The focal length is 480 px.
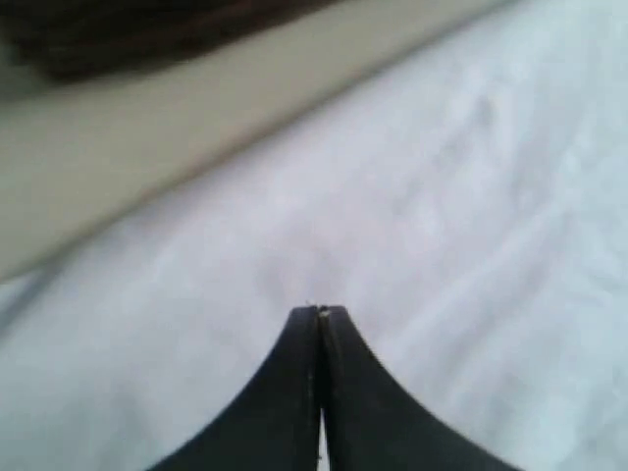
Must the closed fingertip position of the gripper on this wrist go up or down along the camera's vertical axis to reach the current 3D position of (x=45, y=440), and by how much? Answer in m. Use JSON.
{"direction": "down", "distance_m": 0.037}

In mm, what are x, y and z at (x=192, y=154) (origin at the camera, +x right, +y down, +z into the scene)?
(-45, -22, 182)

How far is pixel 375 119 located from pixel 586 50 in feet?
0.365

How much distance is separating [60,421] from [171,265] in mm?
57

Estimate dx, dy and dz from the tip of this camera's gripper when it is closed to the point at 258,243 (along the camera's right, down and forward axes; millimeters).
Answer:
(-21, -21, 57)

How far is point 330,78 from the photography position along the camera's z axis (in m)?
0.196

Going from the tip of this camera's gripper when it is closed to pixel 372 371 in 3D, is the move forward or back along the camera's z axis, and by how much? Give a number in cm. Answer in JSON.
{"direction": "back", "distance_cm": 3.5}

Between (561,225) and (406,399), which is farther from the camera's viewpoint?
(561,225)

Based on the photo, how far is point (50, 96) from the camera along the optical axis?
0.171 metres

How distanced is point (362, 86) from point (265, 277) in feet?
0.287

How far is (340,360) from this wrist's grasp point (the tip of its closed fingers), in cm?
3.2

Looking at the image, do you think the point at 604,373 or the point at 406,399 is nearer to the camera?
the point at 406,399

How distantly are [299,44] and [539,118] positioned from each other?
0.364ft

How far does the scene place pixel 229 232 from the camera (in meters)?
0.175

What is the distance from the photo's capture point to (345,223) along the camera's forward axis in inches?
7.42

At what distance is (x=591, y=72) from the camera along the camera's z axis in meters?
0.225

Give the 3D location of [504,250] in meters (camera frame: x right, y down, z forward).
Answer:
(0.082, 0.016, 0.207)

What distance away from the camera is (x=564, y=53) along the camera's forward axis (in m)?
0.223

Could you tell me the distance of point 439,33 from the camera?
0.687 ft

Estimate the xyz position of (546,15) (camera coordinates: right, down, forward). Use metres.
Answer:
(0.107, -0.091, 0.223)

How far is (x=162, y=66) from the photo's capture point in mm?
182

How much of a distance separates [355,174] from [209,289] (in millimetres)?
72

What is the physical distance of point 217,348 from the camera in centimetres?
17.0

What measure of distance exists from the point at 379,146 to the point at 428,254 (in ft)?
0.159

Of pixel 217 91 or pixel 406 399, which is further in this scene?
pixel 217 91
